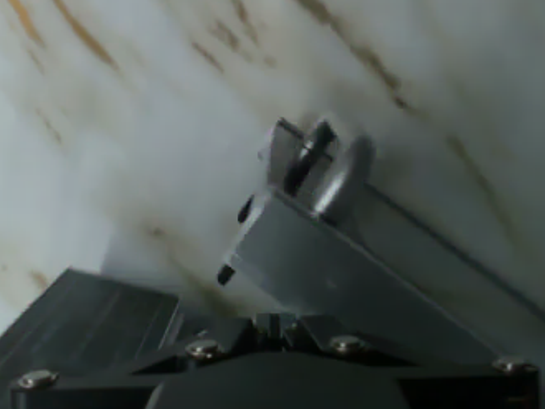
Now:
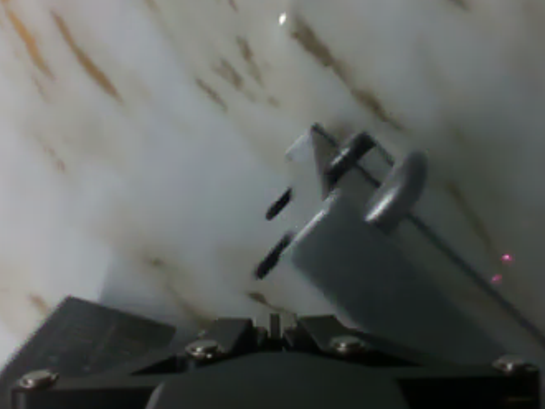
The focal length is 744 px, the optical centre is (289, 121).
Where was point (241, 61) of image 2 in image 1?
[237, 22]
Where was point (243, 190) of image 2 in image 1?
[245, 153]
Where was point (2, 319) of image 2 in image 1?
[1, 296]
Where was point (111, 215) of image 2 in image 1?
[111, 185]
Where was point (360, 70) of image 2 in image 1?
[358, 24]
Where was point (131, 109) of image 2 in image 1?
[127, 76]
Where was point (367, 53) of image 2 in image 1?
[364, 7]
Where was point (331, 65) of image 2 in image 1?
[327, 21]
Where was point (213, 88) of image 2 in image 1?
[210, 50]
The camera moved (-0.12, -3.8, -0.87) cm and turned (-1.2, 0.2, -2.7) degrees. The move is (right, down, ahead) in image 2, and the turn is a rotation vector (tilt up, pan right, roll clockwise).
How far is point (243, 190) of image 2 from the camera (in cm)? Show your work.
Same point in image 1: (245, 153)
Lens distortion: small
Corrected for the turn = (245, 153) rotated by (1.2, -0.2, 2.7) degrees = (241, 135)
Disparity in y = 135 - 190 = -55 px
Pixels from centre = 135 - 121 = 14 px
Depth = (focal length * move down - pixels from centre * move ahead) / disparity = (744 * (-3.8) - 14 * (-0.87)) / (-55) = (-2827.2 - (-12.18)) / (-55) = -2815.02 / (-55) = 51.2 cm
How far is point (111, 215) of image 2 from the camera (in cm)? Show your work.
Same point in image 1: (111, 185)
Lens distortion: small
Corrected for the turn = (111, 185) rotated by (1.2, -0.2, 2.7) degrees = (106, 161)
Disparity in y = 161 - 215 = -54 px
Pixels from centre = 161 - 121 = 40 px
Depth = (focal length * move down - pixels from centre * move ahead) / disparity = (744 * (-3.8) - 40 * (-0.87)) / (-54) = (-2827.2 - (-34.8)) / (-54) = -2792.4 / (-54) = 51.7 cm
